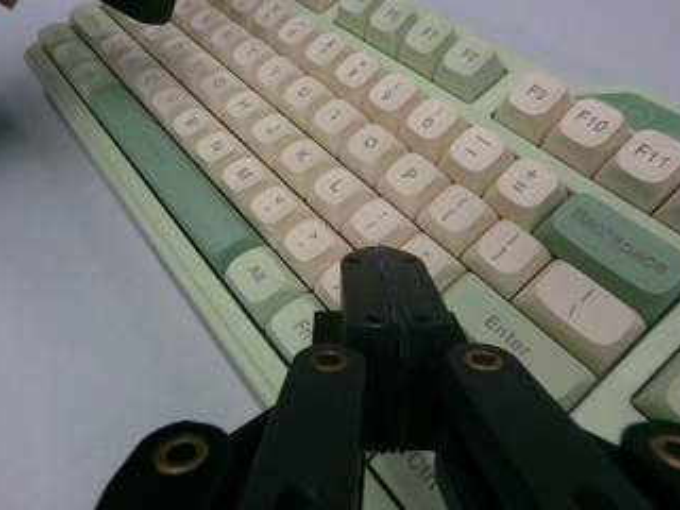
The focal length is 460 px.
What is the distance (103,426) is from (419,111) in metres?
0.15

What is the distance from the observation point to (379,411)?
0.243 feet

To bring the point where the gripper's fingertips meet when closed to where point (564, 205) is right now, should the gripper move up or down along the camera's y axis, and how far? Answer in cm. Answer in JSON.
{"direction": "up", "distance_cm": 2.0}

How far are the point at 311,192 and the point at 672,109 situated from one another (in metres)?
0.12

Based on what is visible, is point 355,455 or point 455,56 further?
point 455,56

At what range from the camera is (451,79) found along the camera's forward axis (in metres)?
0.16

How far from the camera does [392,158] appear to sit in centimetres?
15.1

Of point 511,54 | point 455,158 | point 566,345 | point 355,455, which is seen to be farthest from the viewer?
point 511,54

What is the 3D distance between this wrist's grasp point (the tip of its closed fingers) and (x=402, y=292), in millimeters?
34

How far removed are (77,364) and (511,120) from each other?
172 millimetres

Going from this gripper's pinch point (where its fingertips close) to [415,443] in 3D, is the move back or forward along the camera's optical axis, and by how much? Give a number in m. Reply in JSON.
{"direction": "back", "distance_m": 0.038}

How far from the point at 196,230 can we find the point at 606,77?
0.581 feet

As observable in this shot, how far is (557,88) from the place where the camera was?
142mm

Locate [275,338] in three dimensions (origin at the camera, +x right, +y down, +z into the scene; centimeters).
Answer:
(-1.8, 2.4, 13.0)

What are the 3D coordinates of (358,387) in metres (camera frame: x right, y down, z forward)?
(0.002, 0.018, 0.062)

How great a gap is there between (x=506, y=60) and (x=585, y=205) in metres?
0.07

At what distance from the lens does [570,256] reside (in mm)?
123

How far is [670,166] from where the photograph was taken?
0.12 metres

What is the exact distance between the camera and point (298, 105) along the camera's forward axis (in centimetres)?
17.0

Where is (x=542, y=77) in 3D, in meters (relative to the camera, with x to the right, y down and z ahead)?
(0.064, -0.056, 0.146)

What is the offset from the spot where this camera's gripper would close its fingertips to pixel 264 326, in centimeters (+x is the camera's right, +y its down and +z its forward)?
(-3.0, 1.4, 2.1)

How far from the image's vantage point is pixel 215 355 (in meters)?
0.16

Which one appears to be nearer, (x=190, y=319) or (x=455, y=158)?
(x=455, y=158)

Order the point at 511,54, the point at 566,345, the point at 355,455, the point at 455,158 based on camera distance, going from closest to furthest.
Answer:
1. the point at 355,455
2. the point at 566,345
3. the point at 455,158
4. the point at 511,54

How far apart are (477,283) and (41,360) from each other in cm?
15.7

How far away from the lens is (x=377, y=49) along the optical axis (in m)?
0.18

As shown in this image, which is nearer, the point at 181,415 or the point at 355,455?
the point at 355,455
